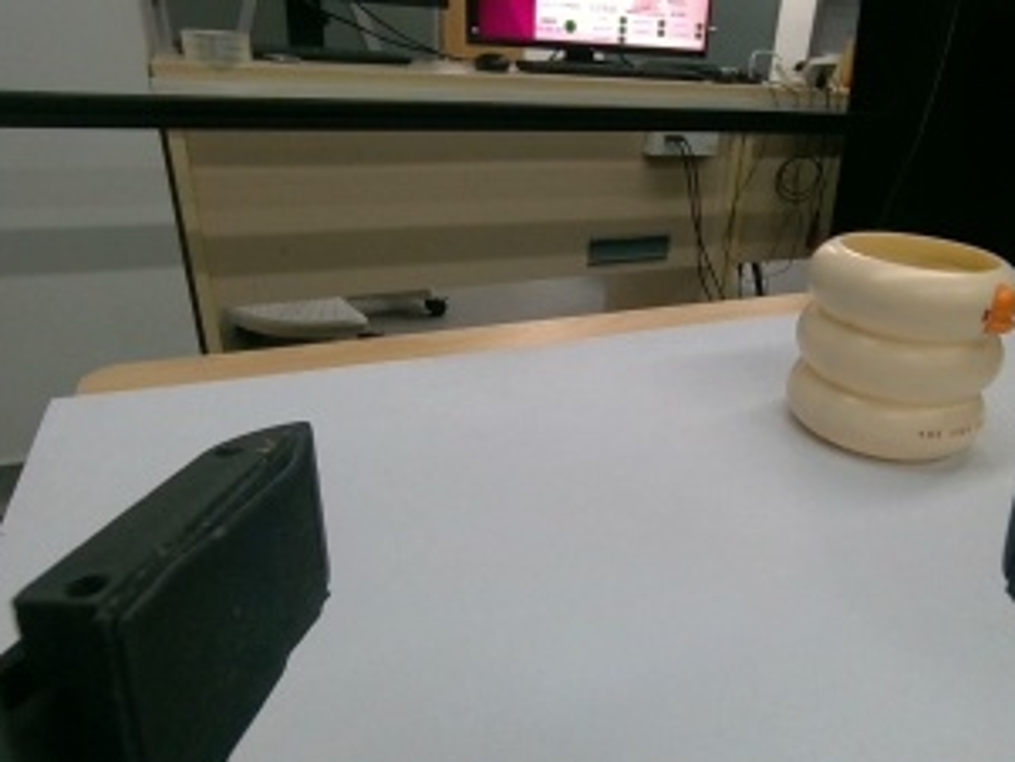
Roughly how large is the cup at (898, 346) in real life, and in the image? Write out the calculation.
Real span: about 9.9 cm
Edges: (796, 325), (1001, 368)
Apparent span = sqrt((1001 - 796)^2 + (368 - 325)^2) = 209 px
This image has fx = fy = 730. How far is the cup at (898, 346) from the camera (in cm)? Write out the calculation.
Depth = focal length * real span / apparent span = 730 * 9.9 / 209 = 34.6 cm
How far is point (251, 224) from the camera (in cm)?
134.1
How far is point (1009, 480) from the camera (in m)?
0.36
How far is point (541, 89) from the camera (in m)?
1.43
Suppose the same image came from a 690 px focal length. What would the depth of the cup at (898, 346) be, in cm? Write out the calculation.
Depth = focal length * real span / apparent span = 690 * 9.9 / 209 = 32.7 cm
